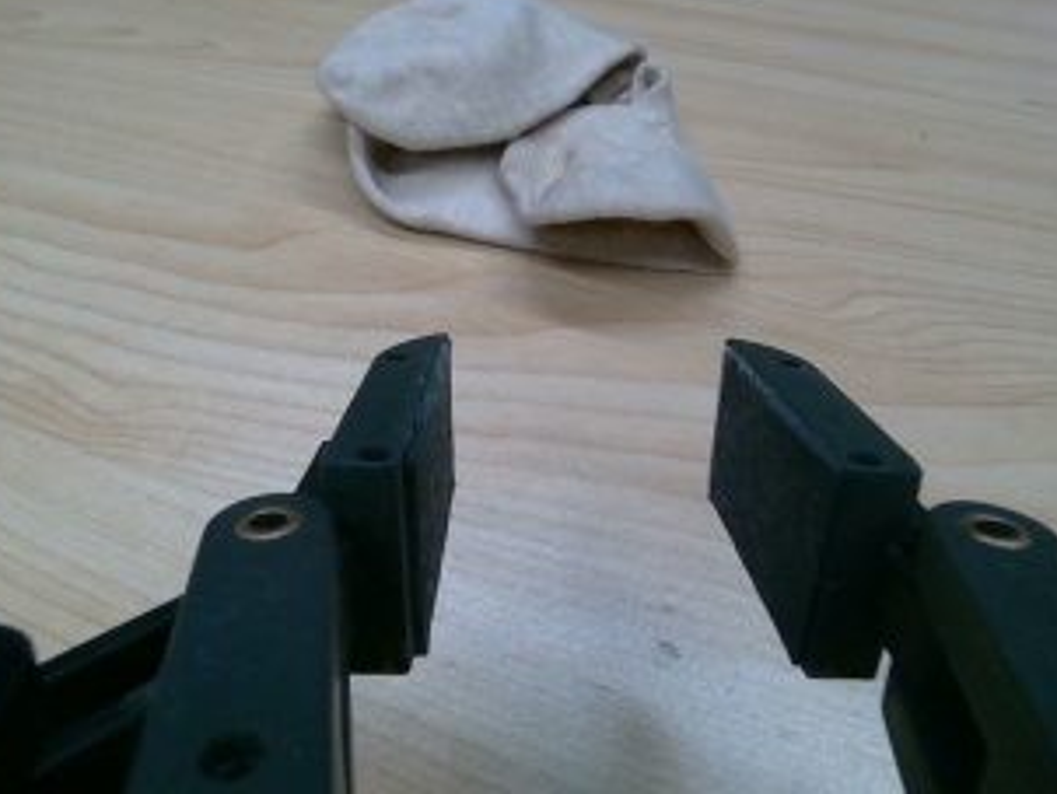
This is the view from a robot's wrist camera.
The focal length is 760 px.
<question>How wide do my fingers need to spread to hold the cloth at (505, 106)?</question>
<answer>It's about 10.4 cm across.</answer>
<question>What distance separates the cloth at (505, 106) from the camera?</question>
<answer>It's about 21.4 cm away.</answer>
